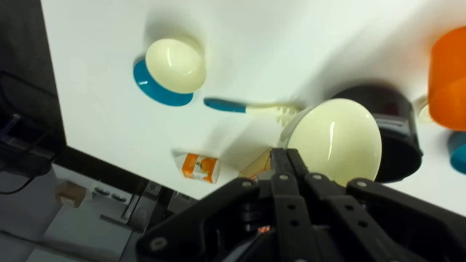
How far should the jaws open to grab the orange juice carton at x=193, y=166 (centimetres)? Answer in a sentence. I'd put it at 5.4 cm.
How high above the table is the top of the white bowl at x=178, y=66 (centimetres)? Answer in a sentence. Its top is 3.6 cm up.
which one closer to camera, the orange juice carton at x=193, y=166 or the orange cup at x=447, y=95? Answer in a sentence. The orange cup is nearer the lens.
